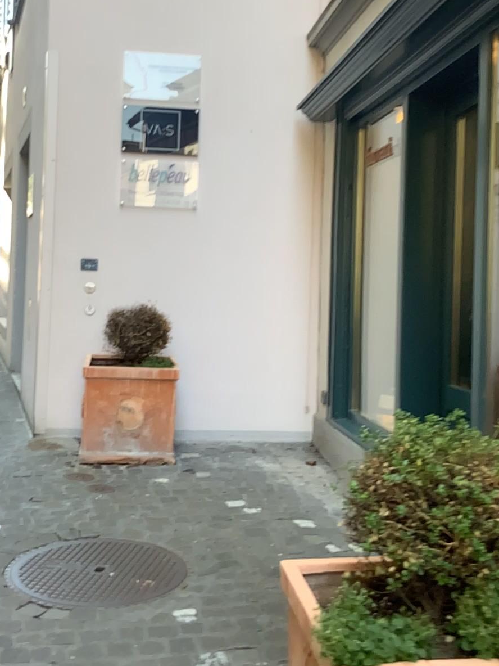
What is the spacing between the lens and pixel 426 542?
6.00 feet

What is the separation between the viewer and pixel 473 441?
6.27ft

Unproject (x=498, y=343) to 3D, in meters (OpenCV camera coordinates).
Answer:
(0.92, 0.04, 3.39)

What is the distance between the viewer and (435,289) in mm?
4325

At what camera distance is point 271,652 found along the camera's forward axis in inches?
115

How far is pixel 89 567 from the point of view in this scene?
11.7 feet

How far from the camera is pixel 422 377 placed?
14.6 feet

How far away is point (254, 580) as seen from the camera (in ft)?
11.4

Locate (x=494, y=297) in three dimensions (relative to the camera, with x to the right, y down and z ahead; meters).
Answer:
(0.91, -0.13, 3.39)

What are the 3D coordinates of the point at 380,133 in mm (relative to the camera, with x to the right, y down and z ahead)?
(716, -1087, 4852)

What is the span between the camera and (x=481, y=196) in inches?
131

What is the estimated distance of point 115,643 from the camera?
2.93 m
